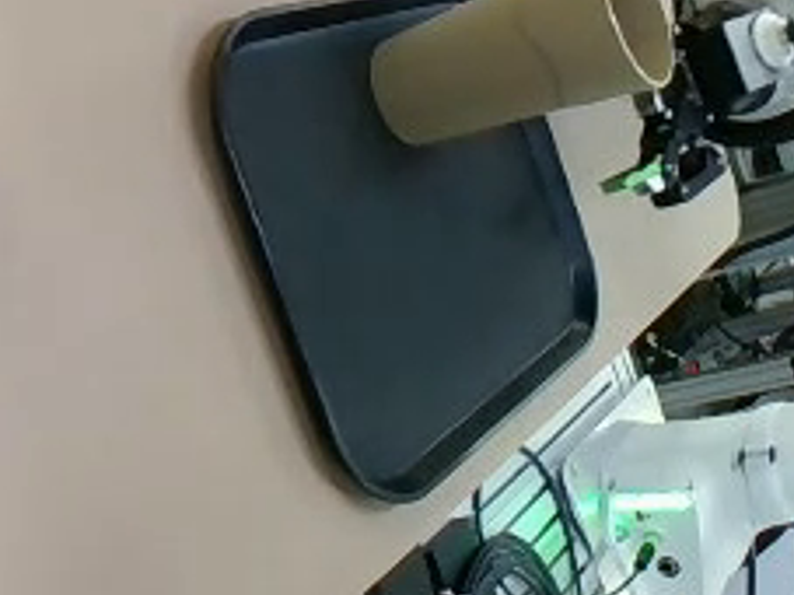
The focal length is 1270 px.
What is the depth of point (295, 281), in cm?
62.6
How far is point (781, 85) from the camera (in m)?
0.817
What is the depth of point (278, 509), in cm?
57.9
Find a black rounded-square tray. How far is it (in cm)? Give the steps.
Location: (431, 281)
Opposite edges: (333, 1), (487, 429)
Span in pixels = √((487 - 333)² + (429 - 1)²) = 455 px
True span ≈ 26.3 cm
Distance from the camera = focal length × true span / span in pixels = 1270 × 26.3 / 455 = 73.4 cm
